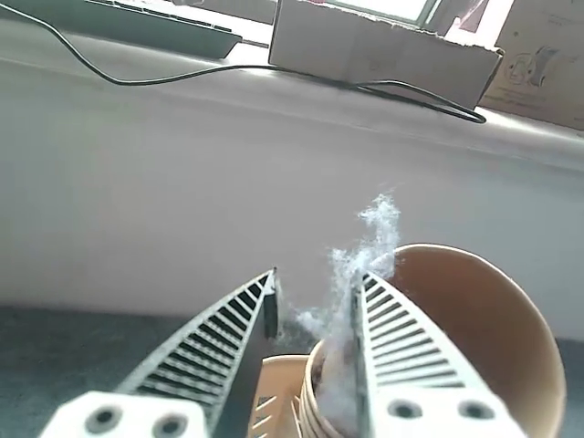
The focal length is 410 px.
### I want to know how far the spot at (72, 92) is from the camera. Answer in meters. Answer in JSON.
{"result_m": 0.334}

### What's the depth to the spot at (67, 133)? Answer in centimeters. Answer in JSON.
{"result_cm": 35.0}

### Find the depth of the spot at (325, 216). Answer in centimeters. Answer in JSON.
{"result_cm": 42.5}

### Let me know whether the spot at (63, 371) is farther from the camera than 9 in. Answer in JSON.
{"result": true}

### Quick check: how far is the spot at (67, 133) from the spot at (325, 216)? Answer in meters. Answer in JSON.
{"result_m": 0.247}

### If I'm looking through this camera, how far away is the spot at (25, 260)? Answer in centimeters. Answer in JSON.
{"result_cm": 40.1}

